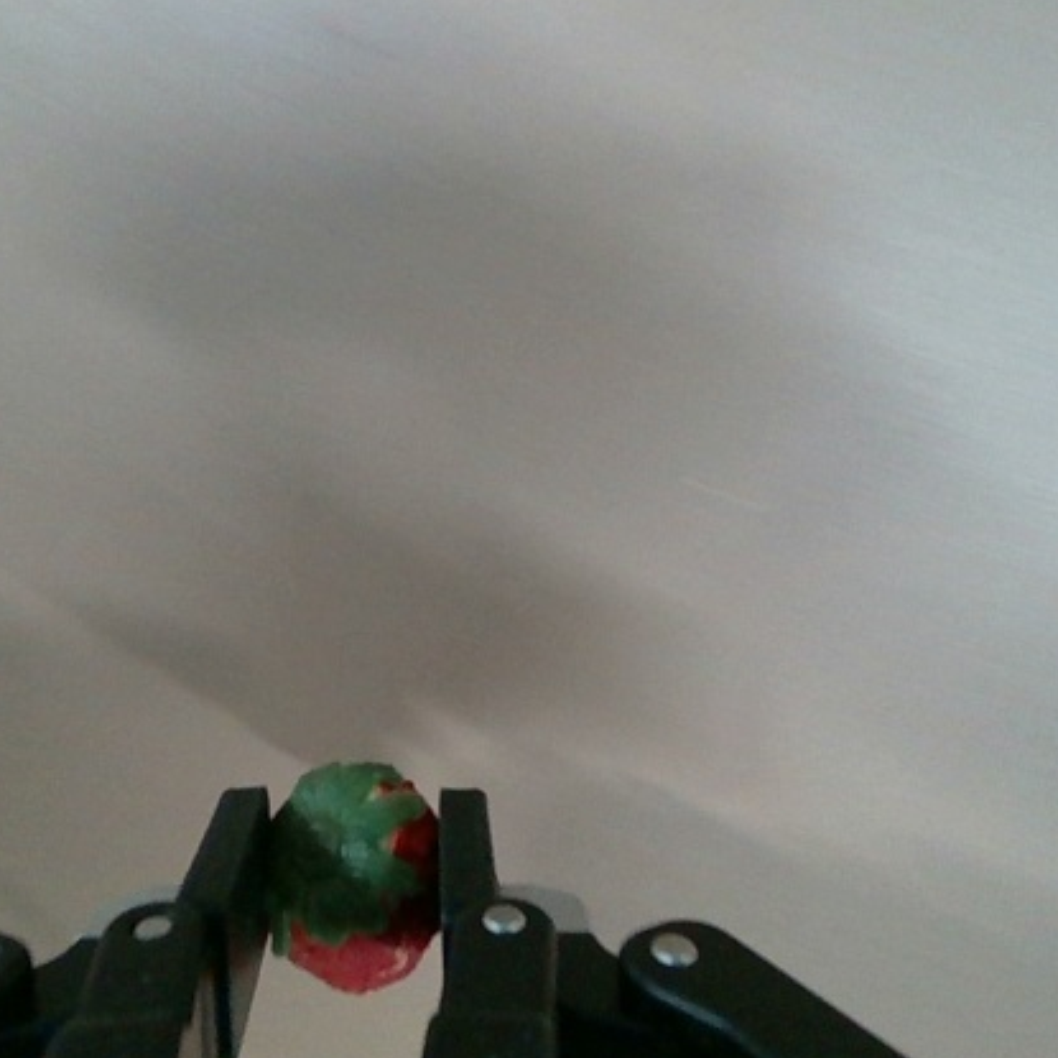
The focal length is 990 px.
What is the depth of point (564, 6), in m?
0.165
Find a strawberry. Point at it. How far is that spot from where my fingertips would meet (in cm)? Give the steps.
Where the fingertips would meet: at (354, 845), depth ~ 16.4 cm
Strawberry: at (353, 880), depth ~ 14.3 cm
Ahead = object depth - fingertip depth = 14.3 - 16.4 = -2.1 cm
Right of the fingertips ~ 0.1 cm
Down from the fingertips ~ -0.2 cm
Distance = sqrt(ahead**2 + right**2 + down**2) = sqrt((-2.1)**2 + 0.1**2 + (-0.2)**2) = 2.1 cm
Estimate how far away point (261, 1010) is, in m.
0.226
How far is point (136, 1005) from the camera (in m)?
0.099
